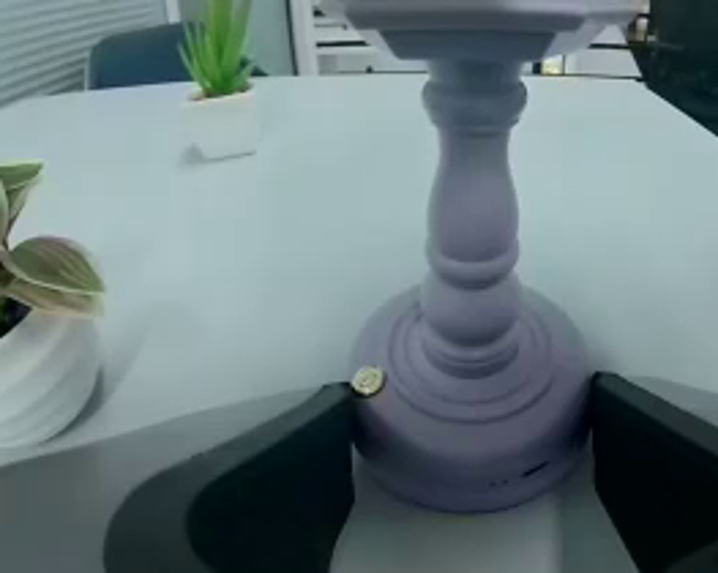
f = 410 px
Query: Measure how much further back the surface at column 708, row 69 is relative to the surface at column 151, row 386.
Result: 104.5 cm
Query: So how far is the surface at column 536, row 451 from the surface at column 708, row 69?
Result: 206.5 cm
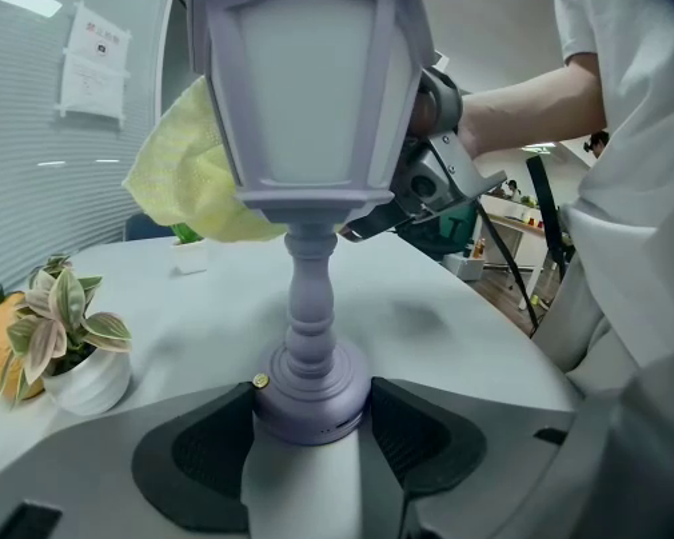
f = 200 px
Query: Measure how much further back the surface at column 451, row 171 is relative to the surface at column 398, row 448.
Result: 4.8 cm
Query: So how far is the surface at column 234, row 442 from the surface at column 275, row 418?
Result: 2.3 cm
